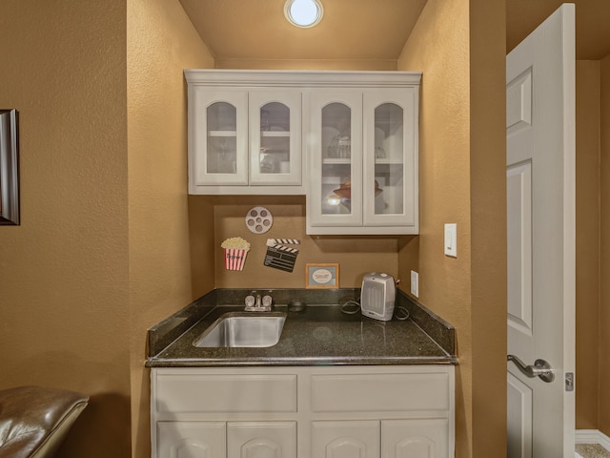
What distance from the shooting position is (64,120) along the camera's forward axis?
1105 mm

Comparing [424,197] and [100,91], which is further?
[424,197]

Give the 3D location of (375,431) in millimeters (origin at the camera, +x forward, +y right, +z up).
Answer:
(1214, 283, -818)

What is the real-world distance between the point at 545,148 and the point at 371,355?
3.21ft

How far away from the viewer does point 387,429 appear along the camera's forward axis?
3.98ft

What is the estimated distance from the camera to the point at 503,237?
1.10m

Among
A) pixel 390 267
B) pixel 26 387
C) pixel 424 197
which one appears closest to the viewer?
pixel 26 387

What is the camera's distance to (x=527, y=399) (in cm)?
113

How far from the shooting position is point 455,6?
1.19 m

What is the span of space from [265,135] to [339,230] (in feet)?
2.15

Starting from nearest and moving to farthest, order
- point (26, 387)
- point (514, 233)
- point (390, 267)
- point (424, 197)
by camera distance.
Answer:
point (26, 387) → point (514, 233) → point (424, 197) → point (390, 267)

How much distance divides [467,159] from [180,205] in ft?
4.27

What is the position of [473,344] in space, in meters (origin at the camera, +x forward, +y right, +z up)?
(1.11, 0.62, -0.43)

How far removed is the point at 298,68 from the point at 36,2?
1320mm

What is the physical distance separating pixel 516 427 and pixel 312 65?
219 centimetres

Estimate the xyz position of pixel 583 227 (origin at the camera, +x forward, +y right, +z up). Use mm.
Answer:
(2029, 1883, 10)

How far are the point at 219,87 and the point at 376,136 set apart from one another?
0.88m

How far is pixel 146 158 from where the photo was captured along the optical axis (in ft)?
4.00

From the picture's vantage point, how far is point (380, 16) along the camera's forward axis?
1.57 metres

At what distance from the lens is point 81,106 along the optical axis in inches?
43.7

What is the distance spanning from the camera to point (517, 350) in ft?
3.97

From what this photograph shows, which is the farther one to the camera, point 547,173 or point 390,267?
point 390,267

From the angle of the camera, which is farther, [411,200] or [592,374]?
[592,374]
